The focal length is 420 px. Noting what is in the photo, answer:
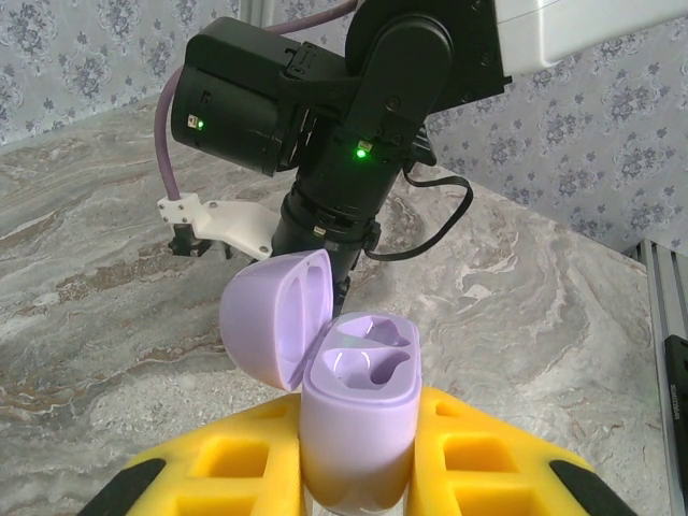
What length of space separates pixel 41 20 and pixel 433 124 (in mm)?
529

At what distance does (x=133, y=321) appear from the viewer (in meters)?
0.337

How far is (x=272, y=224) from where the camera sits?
0.883 feet

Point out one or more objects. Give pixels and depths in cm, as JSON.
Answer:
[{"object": "pale lilac charging case", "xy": [358, 414], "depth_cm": 5.9}]

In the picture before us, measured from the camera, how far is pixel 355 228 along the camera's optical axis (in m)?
0.243

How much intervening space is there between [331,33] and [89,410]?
644mm

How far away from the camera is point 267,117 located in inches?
7.87

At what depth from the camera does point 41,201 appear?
0.404 meters

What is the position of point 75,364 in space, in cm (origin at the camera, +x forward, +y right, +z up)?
(30.3, -19.3, -7.7)

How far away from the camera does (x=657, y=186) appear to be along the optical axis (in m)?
0.591

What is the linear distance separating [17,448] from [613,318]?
561 millimetres

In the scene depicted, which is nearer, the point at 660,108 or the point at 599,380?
the point at 599,380

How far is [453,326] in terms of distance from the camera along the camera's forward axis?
16.27 inches

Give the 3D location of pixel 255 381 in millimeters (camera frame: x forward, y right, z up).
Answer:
(326, -67, -95)

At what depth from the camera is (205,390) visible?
31.1 cm

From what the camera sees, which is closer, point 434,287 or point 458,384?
point 458,384

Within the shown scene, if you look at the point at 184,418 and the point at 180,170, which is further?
the point at 180,170

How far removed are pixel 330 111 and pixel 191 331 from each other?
228mm
